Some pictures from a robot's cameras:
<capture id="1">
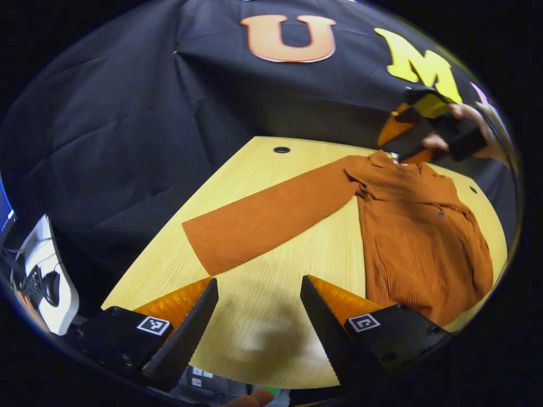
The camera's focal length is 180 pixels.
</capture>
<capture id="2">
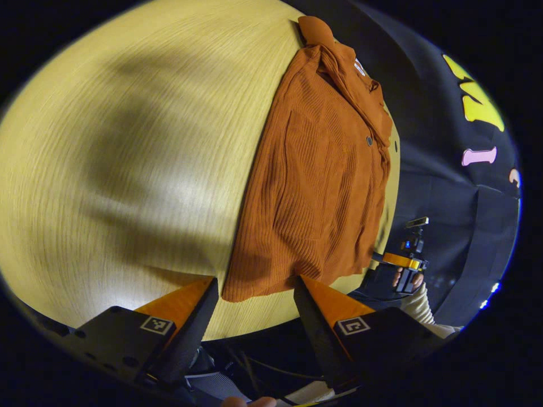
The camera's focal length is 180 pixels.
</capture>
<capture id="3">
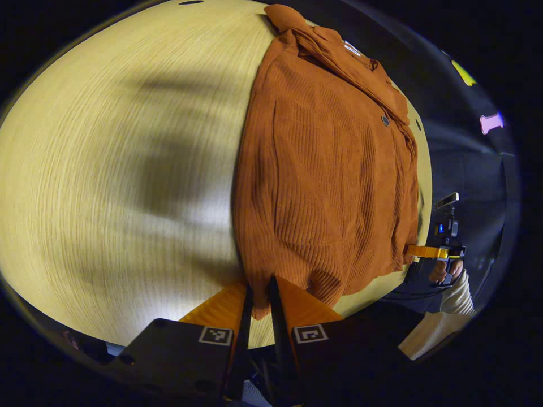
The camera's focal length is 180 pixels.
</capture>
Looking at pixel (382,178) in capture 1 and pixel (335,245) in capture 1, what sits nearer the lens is pixel (335,245) in capture 1.
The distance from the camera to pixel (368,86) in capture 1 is 39.4 cm.
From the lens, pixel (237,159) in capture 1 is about 55.0 cm away.
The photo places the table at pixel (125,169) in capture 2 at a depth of 7.4 cm.
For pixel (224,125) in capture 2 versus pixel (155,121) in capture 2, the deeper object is pixel (224,125) in capture 2.
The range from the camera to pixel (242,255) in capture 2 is 13.2 cm.
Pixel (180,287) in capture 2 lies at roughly 10.6 cm from the camera.
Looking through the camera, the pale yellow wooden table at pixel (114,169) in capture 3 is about 7.6 cm away.
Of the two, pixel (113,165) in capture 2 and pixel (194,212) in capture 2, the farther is pixel (194,212) in capture 2.
